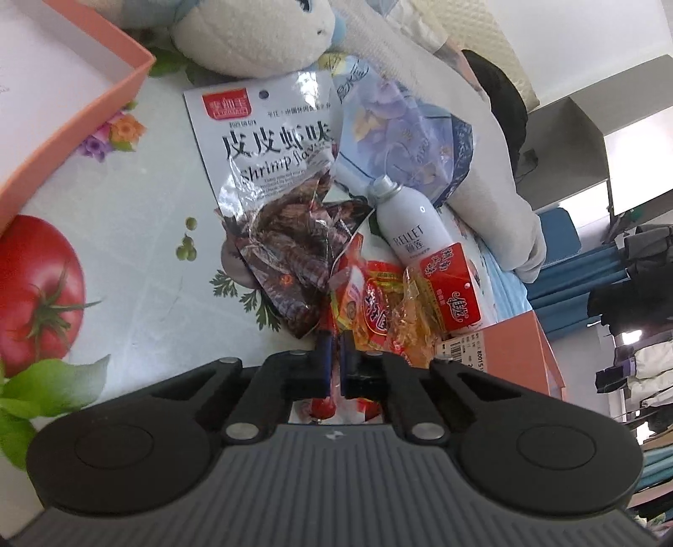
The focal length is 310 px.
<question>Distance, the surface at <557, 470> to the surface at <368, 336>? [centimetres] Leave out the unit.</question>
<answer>16.4</answer>
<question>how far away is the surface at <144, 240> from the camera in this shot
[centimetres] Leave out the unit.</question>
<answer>13.5</answer>
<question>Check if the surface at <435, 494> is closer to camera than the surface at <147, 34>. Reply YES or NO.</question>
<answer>YES</answer>
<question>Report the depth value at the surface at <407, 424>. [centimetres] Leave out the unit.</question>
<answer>6.2</answer>
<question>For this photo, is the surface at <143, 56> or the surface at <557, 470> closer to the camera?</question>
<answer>surface at <557, 470></answer>
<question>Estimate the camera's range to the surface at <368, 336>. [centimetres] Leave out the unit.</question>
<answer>20.2</answer>
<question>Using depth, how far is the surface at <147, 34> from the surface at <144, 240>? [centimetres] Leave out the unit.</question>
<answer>16.6</answer>
